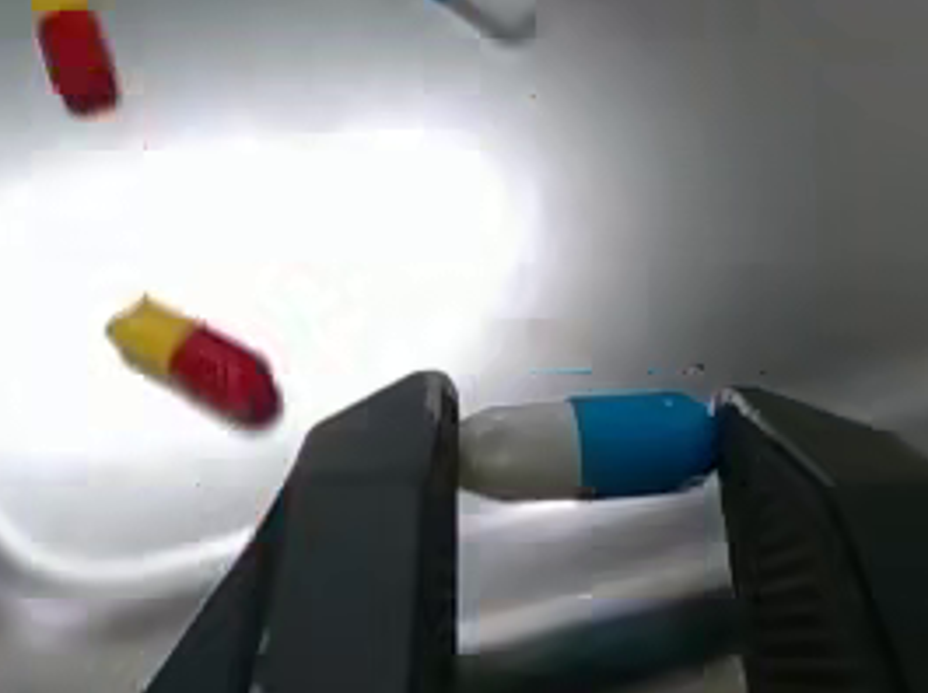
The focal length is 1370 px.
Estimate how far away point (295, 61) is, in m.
0.185
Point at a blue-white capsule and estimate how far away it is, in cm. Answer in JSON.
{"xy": [593, 442], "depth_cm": 10.1}
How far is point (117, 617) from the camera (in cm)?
15.2
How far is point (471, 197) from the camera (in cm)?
17.7
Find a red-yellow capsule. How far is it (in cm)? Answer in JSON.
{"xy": [155, 337], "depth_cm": 16.3}
